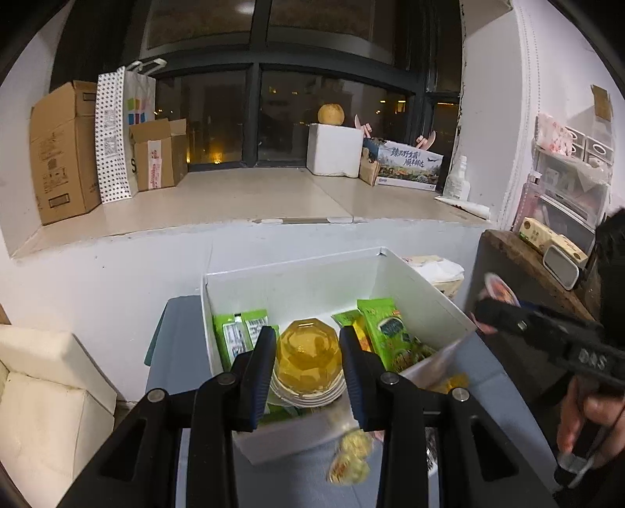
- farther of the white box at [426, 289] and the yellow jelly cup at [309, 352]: white box
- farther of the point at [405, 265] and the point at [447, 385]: point at [405, 265]
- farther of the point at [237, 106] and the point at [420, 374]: point at [237, 106]
